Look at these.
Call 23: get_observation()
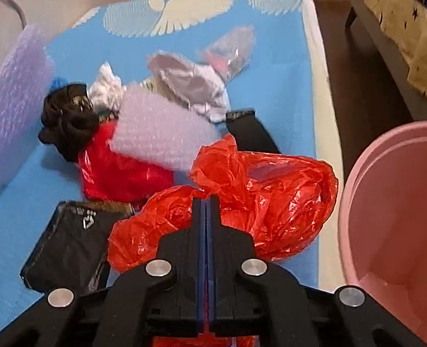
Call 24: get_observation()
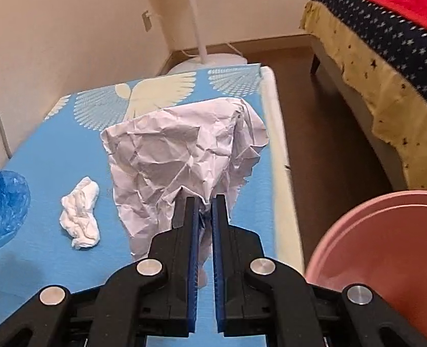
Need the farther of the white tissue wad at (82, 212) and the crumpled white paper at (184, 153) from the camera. the white tissue wad
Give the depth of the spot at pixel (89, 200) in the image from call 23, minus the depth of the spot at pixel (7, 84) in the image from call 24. -0.250 metres
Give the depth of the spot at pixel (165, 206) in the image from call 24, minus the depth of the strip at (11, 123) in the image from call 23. -0.077 metres
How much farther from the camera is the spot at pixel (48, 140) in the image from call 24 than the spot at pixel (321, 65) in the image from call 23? 0.199 metres
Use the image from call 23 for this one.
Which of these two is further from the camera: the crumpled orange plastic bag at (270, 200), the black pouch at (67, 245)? the black pouch
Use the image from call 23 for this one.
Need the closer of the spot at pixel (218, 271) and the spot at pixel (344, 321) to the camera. the spot at pixel (344, 321)
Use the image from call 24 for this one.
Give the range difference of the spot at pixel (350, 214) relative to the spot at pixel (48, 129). -0.264 metres
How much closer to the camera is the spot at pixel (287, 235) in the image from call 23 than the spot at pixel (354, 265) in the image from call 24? 0.193 metres
